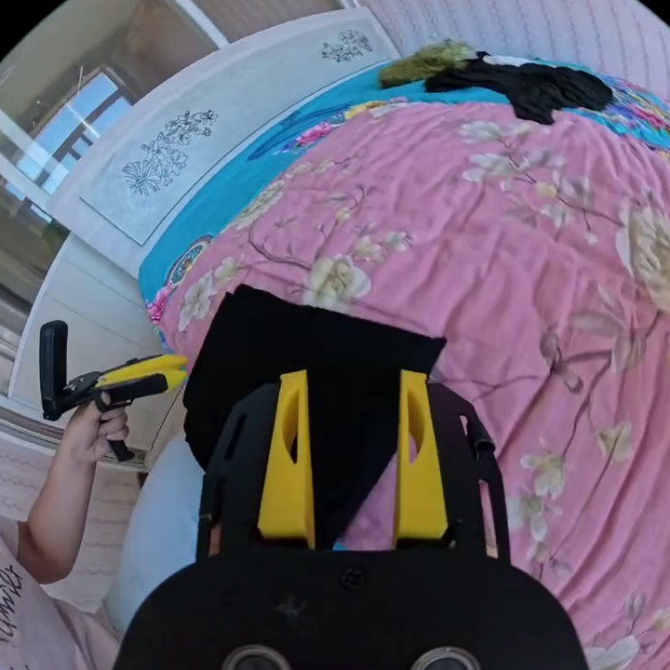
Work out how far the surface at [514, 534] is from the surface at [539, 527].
2.2 cm.
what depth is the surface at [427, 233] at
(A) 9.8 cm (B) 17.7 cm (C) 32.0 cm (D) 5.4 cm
C
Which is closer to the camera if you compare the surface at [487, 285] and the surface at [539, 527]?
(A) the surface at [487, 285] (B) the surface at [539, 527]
B
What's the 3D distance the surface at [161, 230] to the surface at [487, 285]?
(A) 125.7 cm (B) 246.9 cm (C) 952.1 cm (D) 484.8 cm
A
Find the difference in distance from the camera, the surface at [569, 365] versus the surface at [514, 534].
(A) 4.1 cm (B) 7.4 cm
A
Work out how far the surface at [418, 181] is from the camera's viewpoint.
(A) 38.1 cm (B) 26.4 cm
A
